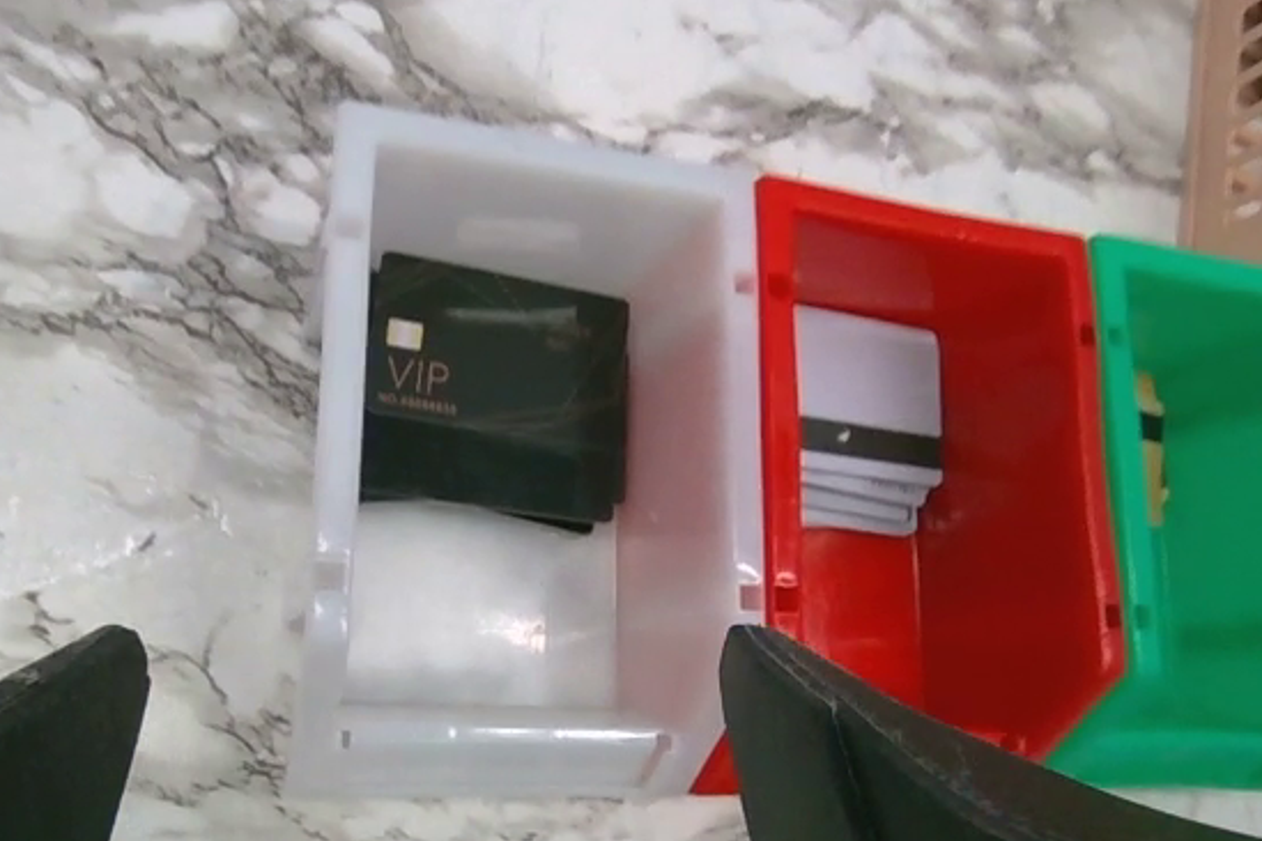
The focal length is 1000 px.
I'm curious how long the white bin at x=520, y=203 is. 183 millimetres
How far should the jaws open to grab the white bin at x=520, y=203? 119 millimetres
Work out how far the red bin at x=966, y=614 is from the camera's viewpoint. 346 millimetres
